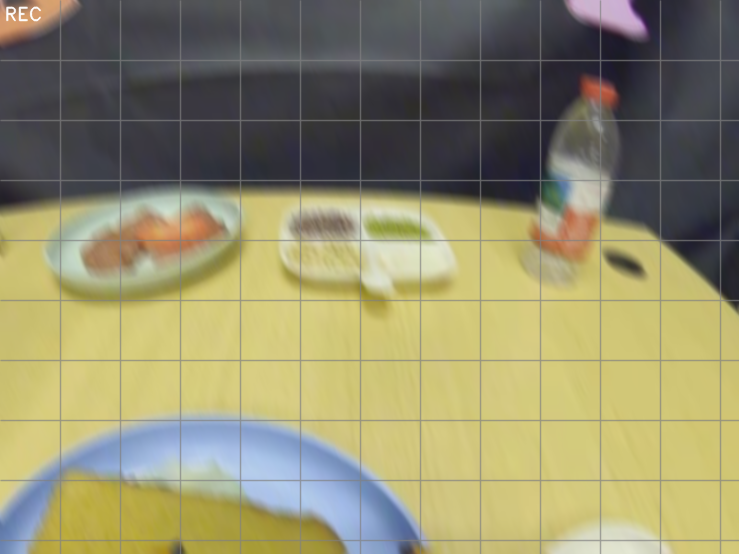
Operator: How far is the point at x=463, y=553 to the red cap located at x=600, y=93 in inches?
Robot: That's roughly 16.6 inches.
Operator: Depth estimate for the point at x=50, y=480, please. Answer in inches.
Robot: Around 6.1 inches.
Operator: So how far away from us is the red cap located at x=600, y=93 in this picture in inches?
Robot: Estimated at 13.7 inches.
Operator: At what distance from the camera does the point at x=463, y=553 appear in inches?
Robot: It's roughly 6.9 inches from the lens.
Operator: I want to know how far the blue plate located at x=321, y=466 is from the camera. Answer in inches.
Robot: The blue plate located at x=321, y=466 sits about 7.5 inches away.
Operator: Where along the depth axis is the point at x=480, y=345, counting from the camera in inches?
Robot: That's 13.4 inches.
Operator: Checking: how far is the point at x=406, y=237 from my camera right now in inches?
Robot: Close to 18.5 inches.
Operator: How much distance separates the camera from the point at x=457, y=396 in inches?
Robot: About 11.2 inches from the camera.
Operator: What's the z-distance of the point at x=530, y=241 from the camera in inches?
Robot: That's 18.0 inches.
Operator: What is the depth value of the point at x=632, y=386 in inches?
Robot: Roughly 12.1 inches from the viewpoint.
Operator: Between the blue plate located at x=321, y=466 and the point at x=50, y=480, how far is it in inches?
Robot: I'd say 5.3 inches.
